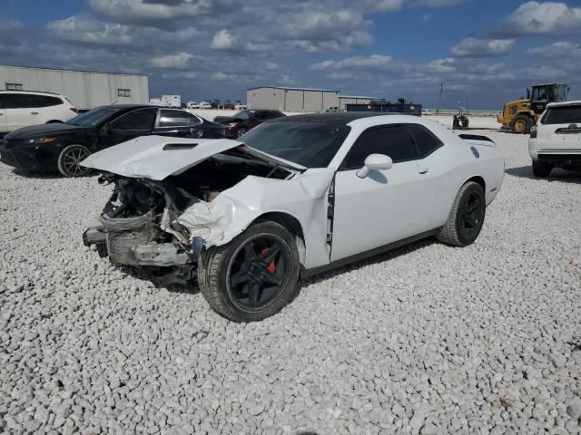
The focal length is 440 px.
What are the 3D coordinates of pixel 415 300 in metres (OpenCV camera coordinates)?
(1.07, 0.71, 3.82)

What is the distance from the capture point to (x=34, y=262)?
173 inches

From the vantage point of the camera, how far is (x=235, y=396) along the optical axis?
8.47 ft

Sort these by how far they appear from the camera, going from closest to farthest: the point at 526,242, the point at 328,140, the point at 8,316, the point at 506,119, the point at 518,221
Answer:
the point at 8,316, the point at 328,140, the point at 526,242, the point at 518,221, the point at 506,119

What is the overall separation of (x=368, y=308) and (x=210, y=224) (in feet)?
4.98

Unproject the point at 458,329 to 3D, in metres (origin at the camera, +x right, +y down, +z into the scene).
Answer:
(1.26, 0.84, 3.34)

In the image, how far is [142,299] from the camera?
12.1 feet

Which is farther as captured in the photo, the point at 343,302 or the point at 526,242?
the point at 526,242

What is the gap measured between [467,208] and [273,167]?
98.0 inches

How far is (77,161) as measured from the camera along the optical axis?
855cm

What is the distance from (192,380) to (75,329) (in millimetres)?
1098

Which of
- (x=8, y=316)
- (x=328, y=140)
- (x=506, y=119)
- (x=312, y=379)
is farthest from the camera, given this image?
(x=506, y=119)

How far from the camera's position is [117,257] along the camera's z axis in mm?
3500

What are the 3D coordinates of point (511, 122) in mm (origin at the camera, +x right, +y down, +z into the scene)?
(12097, -5191, 24344)

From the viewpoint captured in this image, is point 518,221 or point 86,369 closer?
point 86,369

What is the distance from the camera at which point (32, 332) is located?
10.3 feet

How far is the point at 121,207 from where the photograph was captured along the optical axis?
3.79 meters

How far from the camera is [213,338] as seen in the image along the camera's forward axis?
3156 millimetres

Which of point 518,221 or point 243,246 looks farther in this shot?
point 518,221

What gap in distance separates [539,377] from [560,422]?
41cm

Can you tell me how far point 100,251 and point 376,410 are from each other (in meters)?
2.86

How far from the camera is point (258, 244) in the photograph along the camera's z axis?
3270 mm

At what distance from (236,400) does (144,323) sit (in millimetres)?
1135
